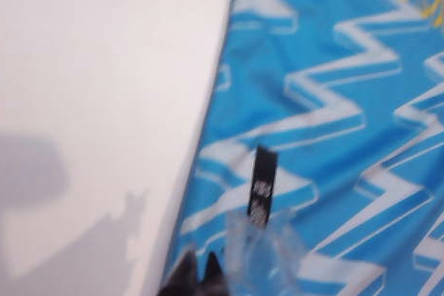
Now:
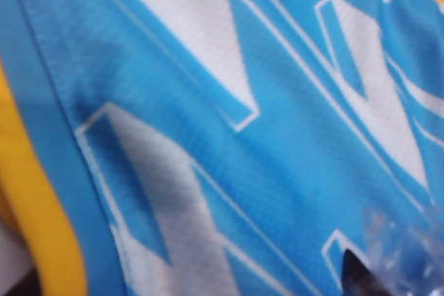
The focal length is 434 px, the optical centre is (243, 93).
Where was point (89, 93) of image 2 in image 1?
out of view
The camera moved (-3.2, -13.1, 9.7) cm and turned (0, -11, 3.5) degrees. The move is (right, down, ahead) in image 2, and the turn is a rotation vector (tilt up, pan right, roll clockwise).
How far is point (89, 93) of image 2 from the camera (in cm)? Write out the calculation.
Same point in image 1: out of view, so can't triangulate
Estimated depth ≈ 11.5 cm
